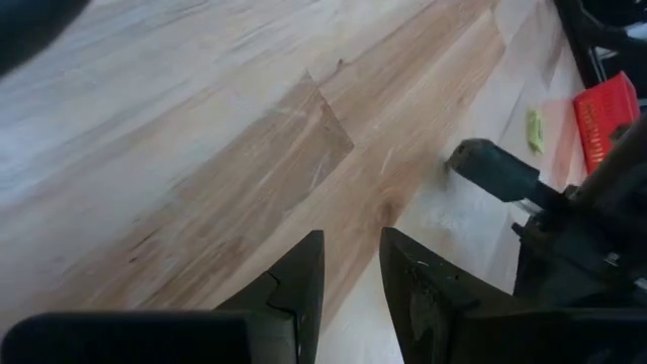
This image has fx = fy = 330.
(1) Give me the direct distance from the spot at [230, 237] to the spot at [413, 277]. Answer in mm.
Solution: about 62 millimetres
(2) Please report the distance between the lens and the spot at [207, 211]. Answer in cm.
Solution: about 10.6 centimetres
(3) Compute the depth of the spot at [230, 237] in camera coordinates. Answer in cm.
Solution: about 10.9 centimetres
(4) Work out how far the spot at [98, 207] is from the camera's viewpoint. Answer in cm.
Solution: about 8.7 centimetres
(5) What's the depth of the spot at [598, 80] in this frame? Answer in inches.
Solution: about 20.8 inches
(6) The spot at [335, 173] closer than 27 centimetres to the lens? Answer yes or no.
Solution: yes
